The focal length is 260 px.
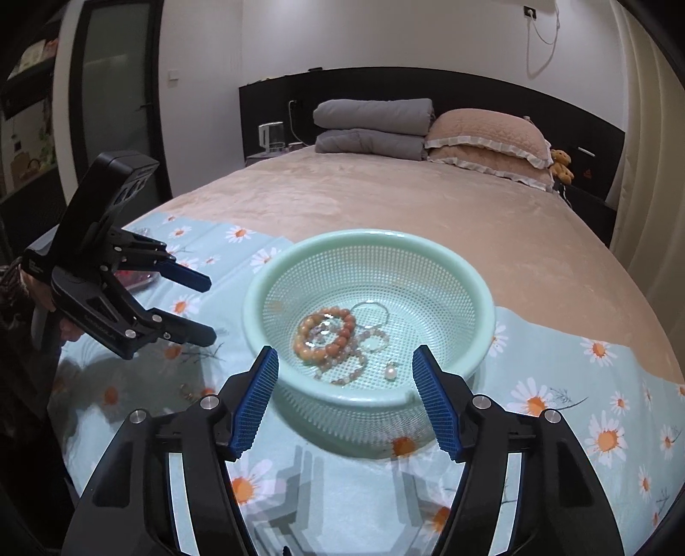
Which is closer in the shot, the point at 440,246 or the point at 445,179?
the point at 440,246

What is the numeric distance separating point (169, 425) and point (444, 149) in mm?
1425

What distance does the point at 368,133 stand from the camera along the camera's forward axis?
120.2 centimetres

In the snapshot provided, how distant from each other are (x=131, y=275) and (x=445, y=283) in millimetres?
453

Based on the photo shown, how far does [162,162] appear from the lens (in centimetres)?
143.3

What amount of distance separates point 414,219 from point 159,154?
6.132 ft

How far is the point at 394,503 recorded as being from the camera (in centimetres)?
13.7

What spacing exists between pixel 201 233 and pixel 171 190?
63.91 inches

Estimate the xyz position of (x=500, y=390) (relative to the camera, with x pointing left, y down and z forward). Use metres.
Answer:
(-0.147, 0.098, 0.199)

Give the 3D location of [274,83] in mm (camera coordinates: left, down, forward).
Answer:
(549, -1636, 1628)

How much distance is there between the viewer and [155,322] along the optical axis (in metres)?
0.140

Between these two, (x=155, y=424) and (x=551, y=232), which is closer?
(x=155, y=424)

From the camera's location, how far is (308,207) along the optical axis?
22.05 inches

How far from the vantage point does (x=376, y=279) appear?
311 millimetres

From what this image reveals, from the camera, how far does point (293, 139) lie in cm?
182.5

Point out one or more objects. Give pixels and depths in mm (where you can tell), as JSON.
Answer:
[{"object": "green basket", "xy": [368, 402], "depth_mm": 133}, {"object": "orange bead bracelet", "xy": [326, 336]}]

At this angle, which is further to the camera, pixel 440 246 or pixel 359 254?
pixel 359 254

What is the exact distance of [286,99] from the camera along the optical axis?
5.496 feet
